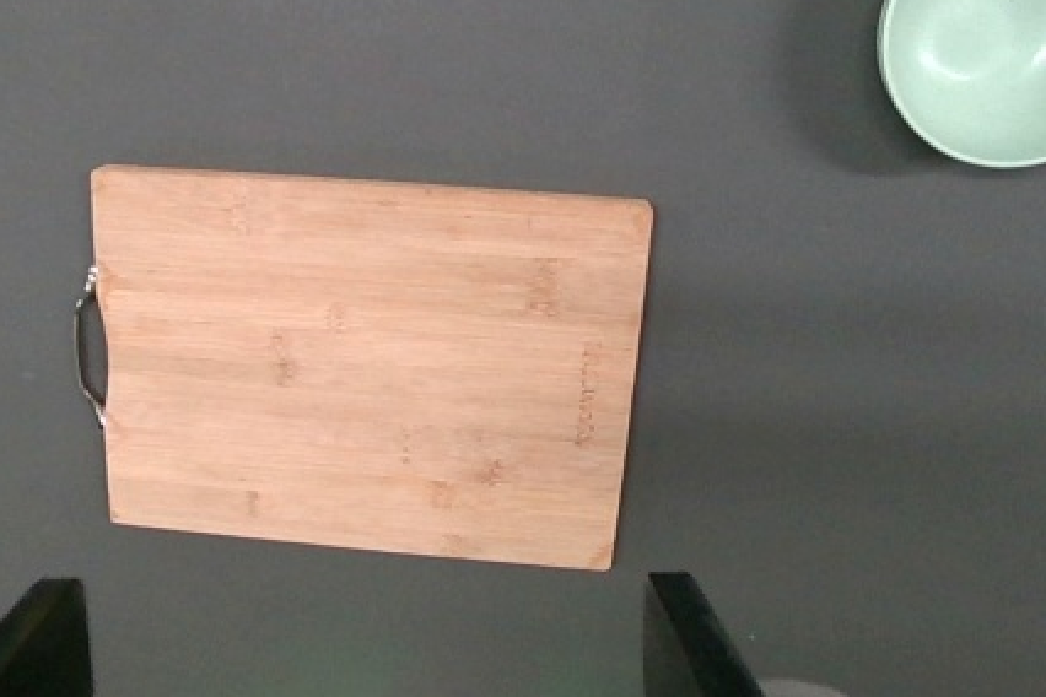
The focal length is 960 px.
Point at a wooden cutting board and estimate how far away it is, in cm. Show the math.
Position in the image: (354, 364)
Endpoints: (109, 349), (631, 385)
Apparent size = √((631 - 109)² + (385 - 349)²) = 523 px
True size ≈ 32.2 cm
Distance = focal length × true size / apparent size = 960 × 32.2 / 523 = 59.1 cm
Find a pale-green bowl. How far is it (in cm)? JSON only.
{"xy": [1030, 15], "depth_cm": 49.9}
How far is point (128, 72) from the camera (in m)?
0.557
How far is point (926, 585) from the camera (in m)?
0.600
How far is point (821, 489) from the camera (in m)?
0.589
